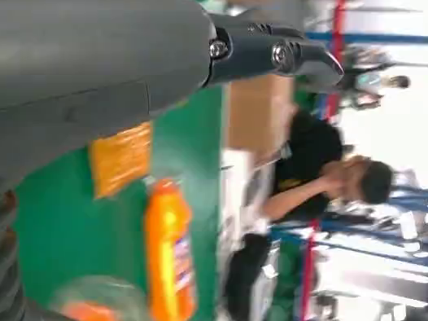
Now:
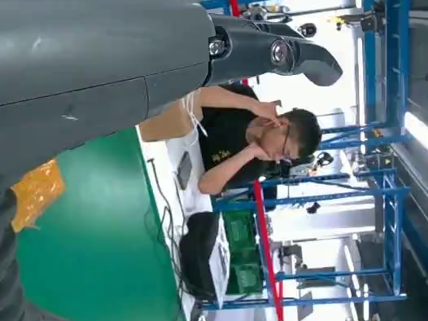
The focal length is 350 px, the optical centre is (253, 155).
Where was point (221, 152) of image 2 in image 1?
[292, 180]
